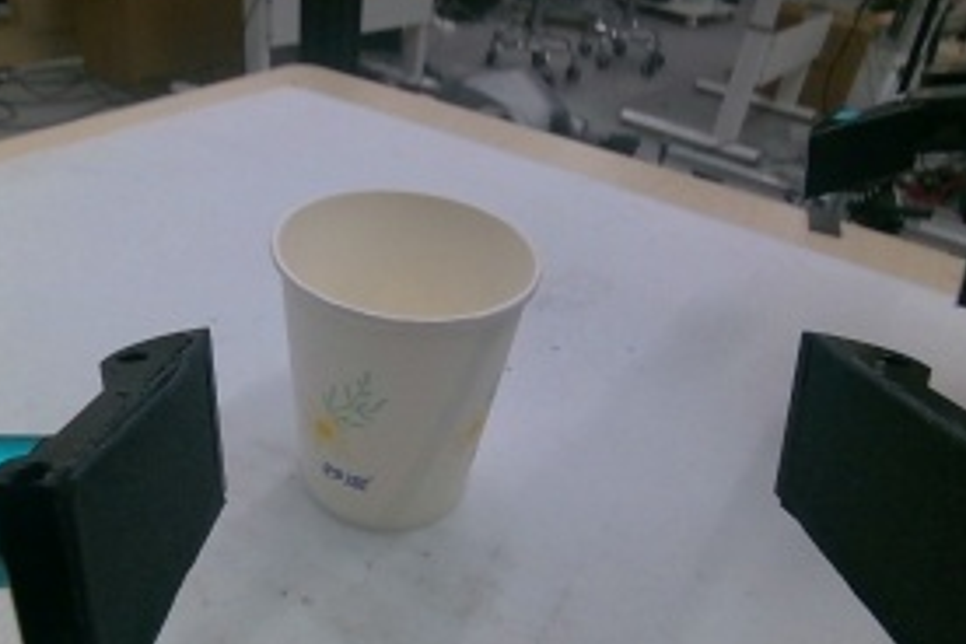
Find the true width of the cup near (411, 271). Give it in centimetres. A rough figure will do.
about 5 cm
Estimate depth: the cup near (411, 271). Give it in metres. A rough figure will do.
about 0.23 m
